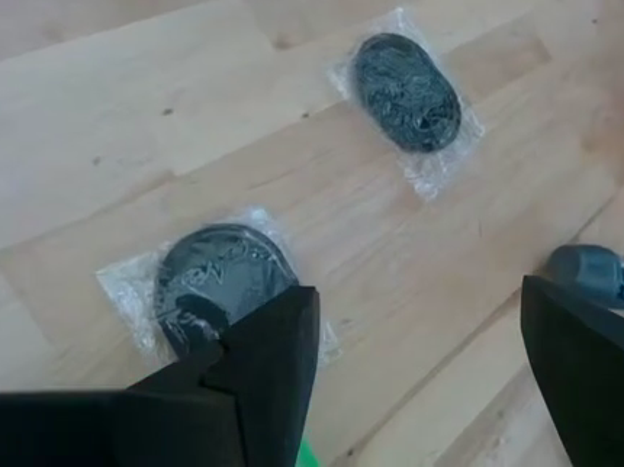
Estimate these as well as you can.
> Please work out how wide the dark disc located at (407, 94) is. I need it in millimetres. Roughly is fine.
96 millimeters
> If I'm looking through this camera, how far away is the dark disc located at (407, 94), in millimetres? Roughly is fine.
348 millimeters
